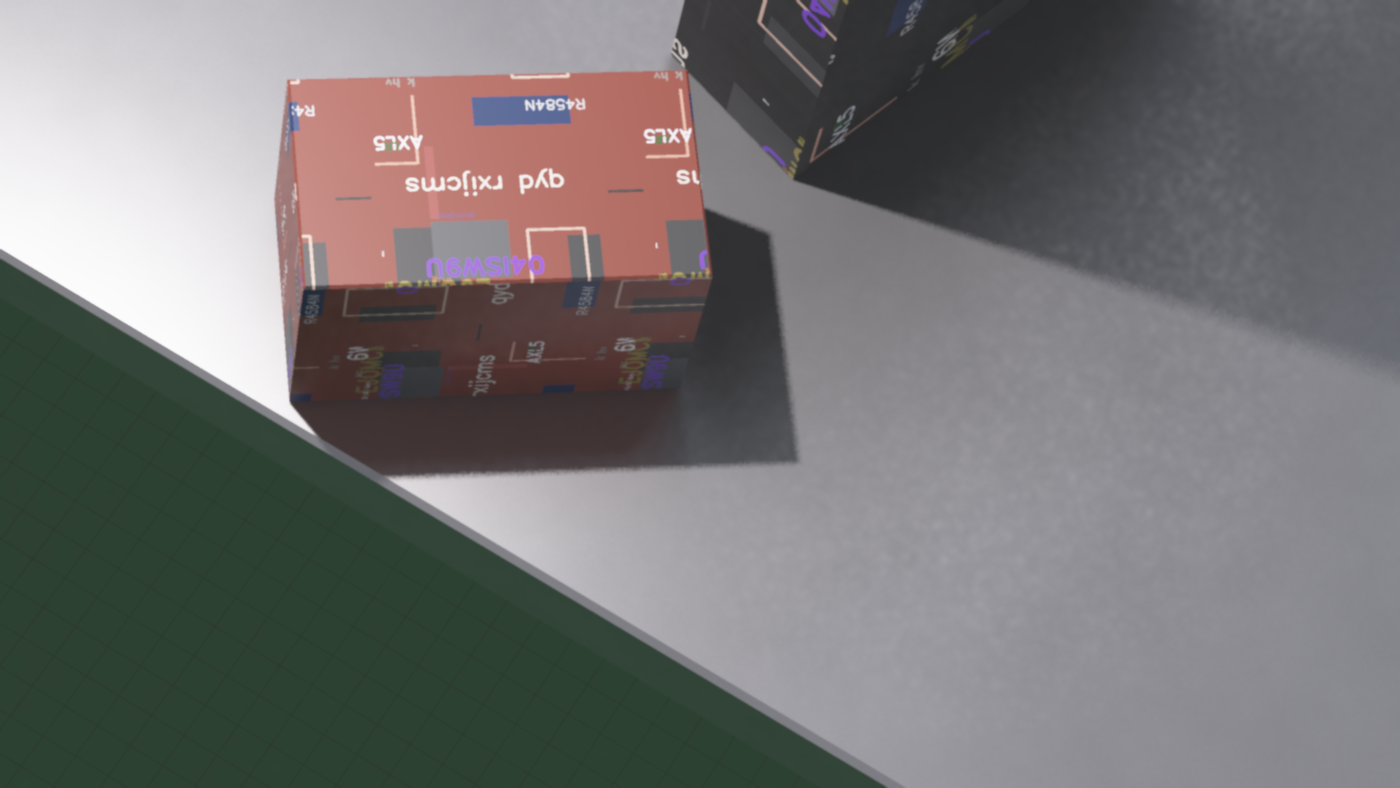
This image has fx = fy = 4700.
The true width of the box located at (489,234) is 0.13 m.
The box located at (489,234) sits 1.31 m from the camera.
